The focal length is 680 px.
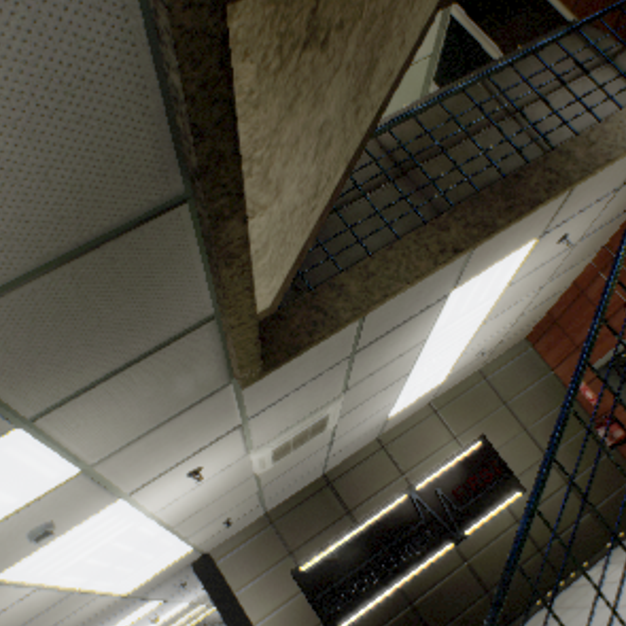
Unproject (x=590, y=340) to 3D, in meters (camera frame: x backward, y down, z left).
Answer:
(-4.23, 0.18, -1.78)

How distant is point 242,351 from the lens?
3637mm

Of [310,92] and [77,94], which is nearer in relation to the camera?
[77,94]

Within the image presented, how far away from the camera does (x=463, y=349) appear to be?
326 inches

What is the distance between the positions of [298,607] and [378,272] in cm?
643

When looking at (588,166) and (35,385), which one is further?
(588,166)

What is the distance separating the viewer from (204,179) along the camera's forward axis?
2.20 metres

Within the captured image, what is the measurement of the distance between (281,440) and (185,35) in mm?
4822

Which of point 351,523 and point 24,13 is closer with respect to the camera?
point 24,13

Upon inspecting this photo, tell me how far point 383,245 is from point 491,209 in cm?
80

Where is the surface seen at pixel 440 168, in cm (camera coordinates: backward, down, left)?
(-522, -110, -99)

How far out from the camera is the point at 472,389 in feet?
34.6

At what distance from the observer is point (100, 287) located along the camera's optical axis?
8.28 feet

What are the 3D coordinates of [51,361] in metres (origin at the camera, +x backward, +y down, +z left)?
(-2.75, 0.20, 1.03)

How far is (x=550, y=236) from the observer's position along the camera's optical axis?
611cm

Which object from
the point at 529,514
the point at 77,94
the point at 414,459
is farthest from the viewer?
the point at 414,459

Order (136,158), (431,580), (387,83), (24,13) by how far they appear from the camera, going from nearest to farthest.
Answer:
(24,13), (136,158), (387,83), (431,580)

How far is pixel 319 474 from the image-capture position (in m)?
9.69

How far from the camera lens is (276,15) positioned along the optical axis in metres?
2.39

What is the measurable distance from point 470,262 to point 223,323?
8.15 ft

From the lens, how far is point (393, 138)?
17.5ft

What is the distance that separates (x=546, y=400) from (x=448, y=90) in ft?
21.4

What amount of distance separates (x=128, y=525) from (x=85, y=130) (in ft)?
14.5
